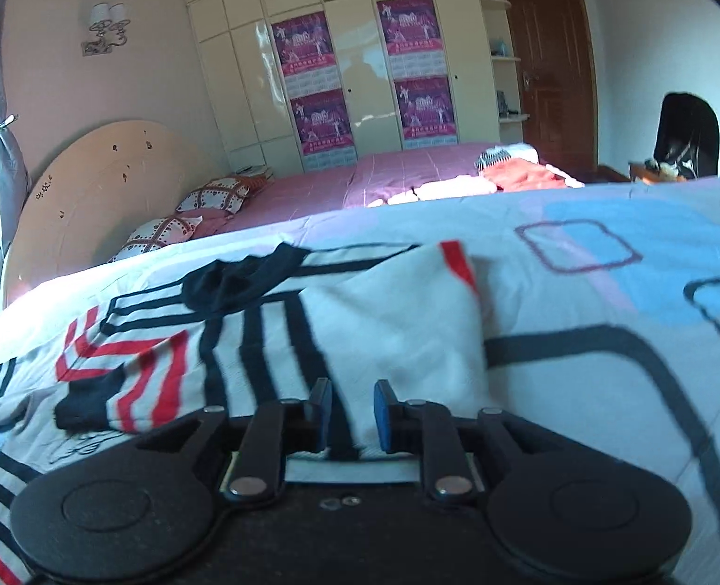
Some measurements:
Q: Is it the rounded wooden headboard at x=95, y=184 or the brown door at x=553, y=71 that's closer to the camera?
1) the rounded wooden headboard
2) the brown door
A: 1
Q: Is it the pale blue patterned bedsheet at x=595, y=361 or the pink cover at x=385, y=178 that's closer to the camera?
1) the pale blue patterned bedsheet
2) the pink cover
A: 1
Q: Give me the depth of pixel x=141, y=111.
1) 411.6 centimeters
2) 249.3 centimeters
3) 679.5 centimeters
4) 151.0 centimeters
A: 4
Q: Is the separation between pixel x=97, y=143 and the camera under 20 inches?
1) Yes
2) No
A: 2
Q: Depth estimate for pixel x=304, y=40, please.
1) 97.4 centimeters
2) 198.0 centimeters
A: 2
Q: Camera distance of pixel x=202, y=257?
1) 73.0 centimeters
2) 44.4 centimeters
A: 2
